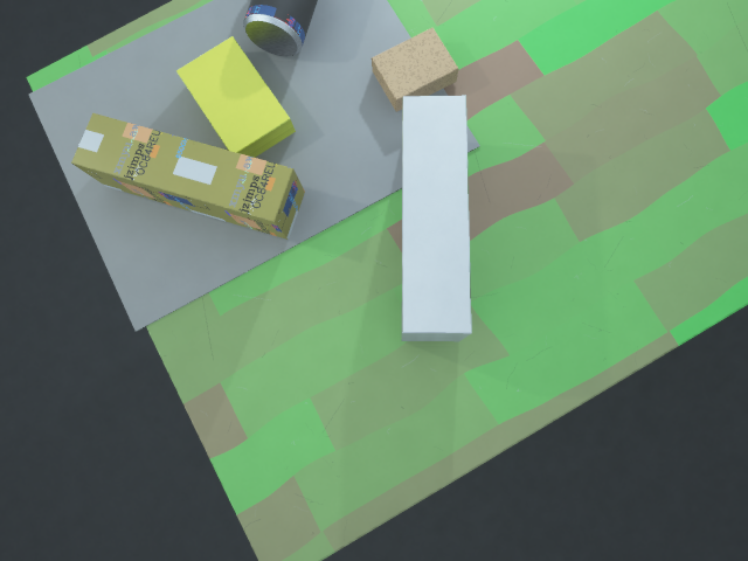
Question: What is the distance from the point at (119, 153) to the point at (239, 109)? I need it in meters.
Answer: 0.13

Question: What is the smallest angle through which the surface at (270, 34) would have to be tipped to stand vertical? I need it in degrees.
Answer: 0

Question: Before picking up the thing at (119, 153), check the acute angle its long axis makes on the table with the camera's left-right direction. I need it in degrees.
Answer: 17

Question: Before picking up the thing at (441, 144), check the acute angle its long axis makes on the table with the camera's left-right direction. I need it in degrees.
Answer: 89

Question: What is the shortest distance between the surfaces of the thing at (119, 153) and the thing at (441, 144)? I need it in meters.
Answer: 0.11

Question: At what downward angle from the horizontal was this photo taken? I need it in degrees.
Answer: 79

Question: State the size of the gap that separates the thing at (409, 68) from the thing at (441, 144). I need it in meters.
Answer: 0.04

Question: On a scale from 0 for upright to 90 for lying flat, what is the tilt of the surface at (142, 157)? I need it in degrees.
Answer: 90

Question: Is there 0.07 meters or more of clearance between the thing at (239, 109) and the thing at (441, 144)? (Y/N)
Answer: Y

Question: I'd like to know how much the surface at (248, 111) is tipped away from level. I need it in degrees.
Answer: 0

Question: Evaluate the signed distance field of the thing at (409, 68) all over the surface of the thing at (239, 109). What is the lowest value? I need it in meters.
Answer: 0.11

